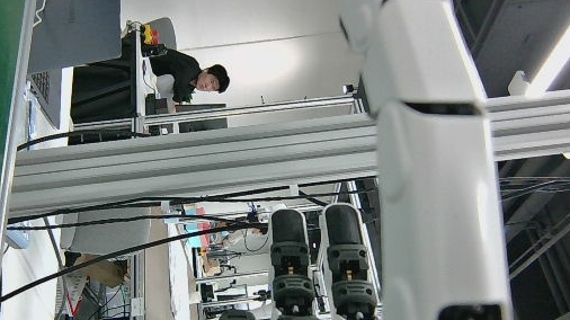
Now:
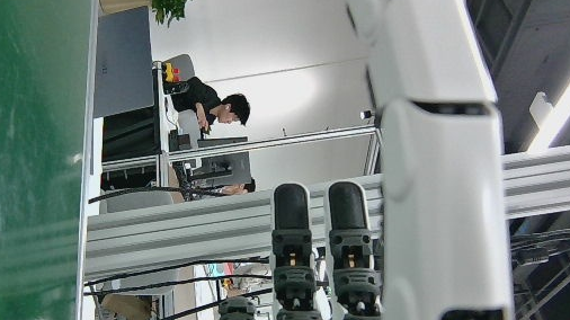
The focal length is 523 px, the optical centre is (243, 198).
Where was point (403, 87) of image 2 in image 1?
moved
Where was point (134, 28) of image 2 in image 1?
out of view
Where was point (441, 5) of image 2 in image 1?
moved
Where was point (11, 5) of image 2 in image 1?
out of view
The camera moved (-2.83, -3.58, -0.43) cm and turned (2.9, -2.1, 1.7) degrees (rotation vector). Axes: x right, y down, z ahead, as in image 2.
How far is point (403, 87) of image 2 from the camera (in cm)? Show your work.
In image 1: it moved, so can't triangulate
Depth by eye ~ 10.2 cm
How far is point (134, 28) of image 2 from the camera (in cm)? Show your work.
In image 1: out of view, so can't triangulate
Depth by eye ~ 128.7 cm
